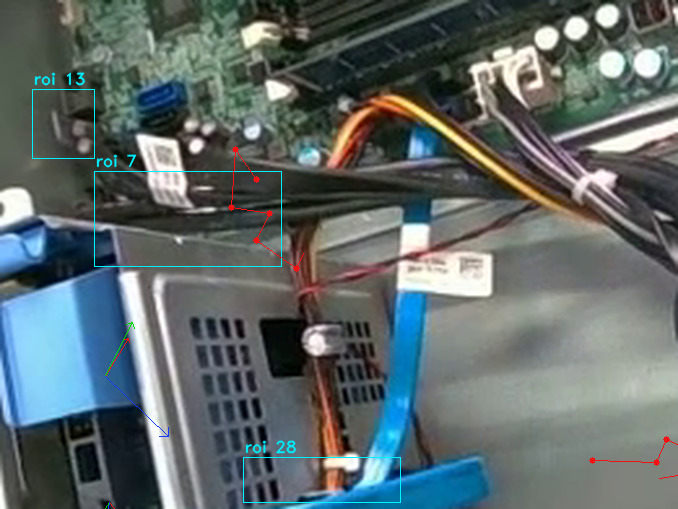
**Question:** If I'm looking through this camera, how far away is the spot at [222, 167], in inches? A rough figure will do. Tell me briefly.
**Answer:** The range from the camera to the spot at [222, 167] is 11in.

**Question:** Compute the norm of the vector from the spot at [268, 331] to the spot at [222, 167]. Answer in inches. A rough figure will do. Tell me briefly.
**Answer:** Going straight from the spot at [268, 331] to the spot at [222, 167] covers 2in.

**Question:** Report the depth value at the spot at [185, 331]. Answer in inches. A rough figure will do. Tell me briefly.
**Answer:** The spot at [185, 331] appears at a camera distance of 9in.

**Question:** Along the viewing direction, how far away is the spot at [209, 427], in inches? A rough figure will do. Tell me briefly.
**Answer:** In camera coordinates, the spot at [209, 427] has a depth of 9in.

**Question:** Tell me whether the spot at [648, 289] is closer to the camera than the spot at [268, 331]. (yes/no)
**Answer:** No

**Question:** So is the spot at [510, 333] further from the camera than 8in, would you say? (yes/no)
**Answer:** Yes

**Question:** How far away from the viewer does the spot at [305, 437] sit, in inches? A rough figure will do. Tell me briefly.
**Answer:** In camera coordinates, the spot at [305, 437] has a depth of 10in.

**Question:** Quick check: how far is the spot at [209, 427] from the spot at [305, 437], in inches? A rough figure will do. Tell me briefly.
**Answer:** Measured in 3D, the distance from the spot at [209, 427] to the spot at [305, 437] is 2in.

